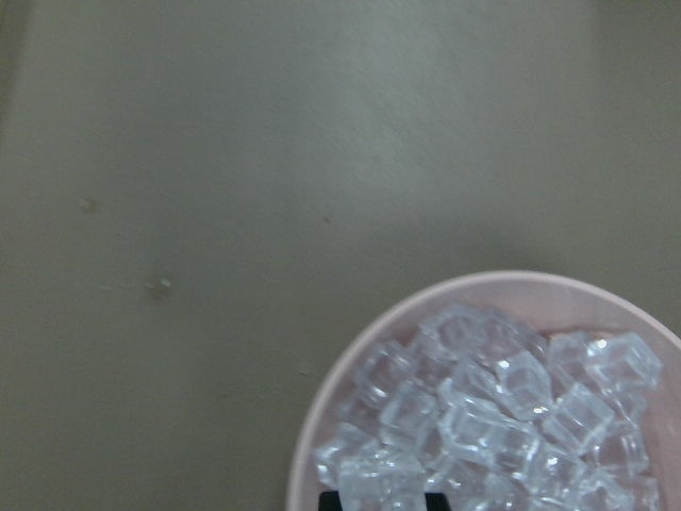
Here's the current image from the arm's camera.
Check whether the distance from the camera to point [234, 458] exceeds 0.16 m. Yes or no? yes
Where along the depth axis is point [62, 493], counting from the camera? 0.274 m
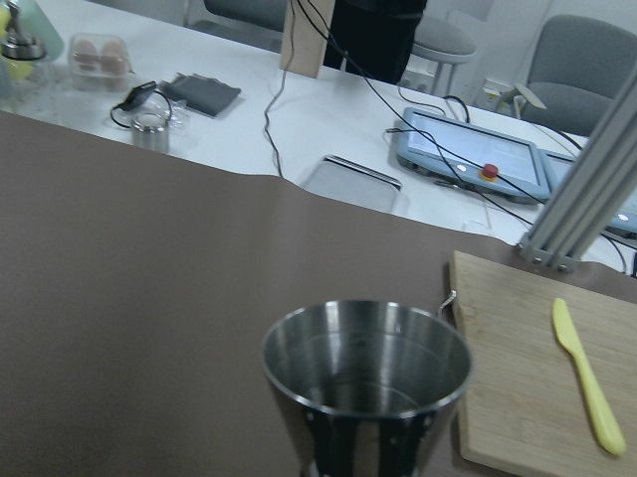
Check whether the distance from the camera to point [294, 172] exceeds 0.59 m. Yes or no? yes
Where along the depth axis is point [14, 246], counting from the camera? 0.420 m
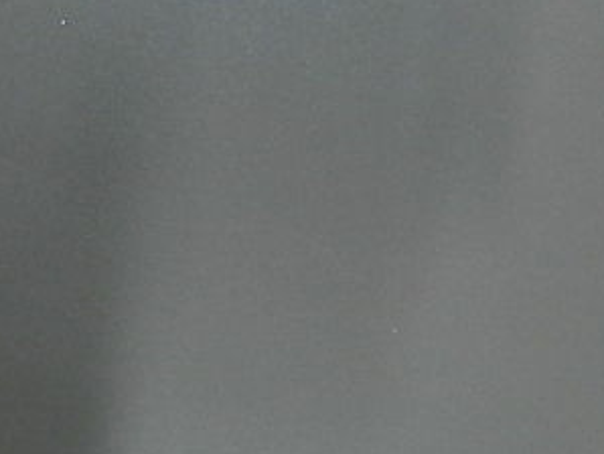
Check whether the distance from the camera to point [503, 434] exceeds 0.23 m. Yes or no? yes
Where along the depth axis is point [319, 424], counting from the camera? 0.362 m
